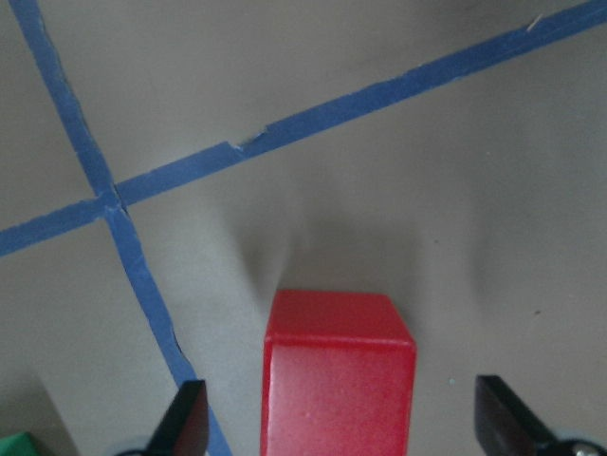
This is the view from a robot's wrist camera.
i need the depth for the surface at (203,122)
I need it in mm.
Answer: roughly 176 mm
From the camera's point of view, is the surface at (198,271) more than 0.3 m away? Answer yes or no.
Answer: no
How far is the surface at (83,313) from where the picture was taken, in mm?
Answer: roughly 189 mm
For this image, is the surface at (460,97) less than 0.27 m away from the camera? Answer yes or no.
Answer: yes
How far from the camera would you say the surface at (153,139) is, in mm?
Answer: roughly 177 mm
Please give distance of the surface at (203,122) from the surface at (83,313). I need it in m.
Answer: roughly 0.097 m
